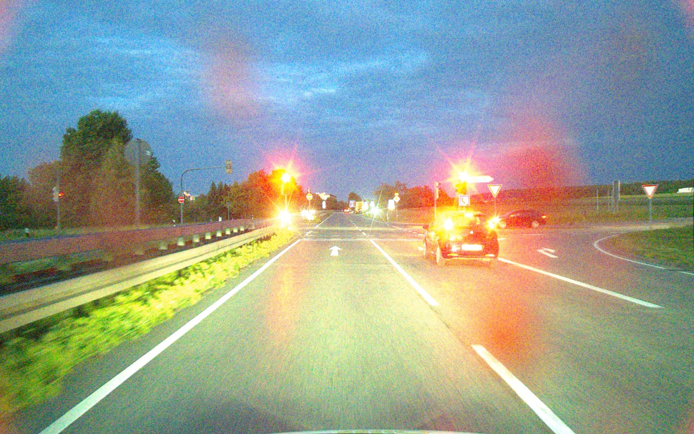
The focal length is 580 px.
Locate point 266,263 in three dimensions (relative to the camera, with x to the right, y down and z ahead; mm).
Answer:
(-2377, 1312, 16175)

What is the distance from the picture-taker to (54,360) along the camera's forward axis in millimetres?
4988

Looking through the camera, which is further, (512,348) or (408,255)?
(408,255)

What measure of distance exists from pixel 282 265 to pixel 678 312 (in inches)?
390

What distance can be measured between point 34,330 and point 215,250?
615 cm

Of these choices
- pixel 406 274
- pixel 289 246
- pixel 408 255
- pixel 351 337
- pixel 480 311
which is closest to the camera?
pixel 351 337

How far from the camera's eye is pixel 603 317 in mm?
8426

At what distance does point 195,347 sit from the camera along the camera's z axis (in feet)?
21.3

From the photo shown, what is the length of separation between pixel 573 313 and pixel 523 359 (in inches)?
124

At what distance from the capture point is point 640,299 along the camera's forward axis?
10.2 meters

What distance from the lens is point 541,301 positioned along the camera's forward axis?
9880 mm

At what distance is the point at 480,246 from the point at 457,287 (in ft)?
13.0

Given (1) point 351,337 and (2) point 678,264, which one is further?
(2) point 678,264

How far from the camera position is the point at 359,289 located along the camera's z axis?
11201mm

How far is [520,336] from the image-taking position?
7137 millimetres

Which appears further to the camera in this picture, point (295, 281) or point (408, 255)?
point (408, 255)

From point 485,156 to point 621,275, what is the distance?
21.9m

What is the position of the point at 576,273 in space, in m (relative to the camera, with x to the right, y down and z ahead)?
(5.49, 1.41, 14.28)

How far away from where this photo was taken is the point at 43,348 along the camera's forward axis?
16.4 feet

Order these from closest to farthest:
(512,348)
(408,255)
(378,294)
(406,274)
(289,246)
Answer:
(512,348) < (378,294) < (406,274) < (408,255) < (289,246)

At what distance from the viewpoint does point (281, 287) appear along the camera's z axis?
1167 centimetres

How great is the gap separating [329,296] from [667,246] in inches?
640

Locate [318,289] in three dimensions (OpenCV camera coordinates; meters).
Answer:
(-0.66, 1.39, 11.22)
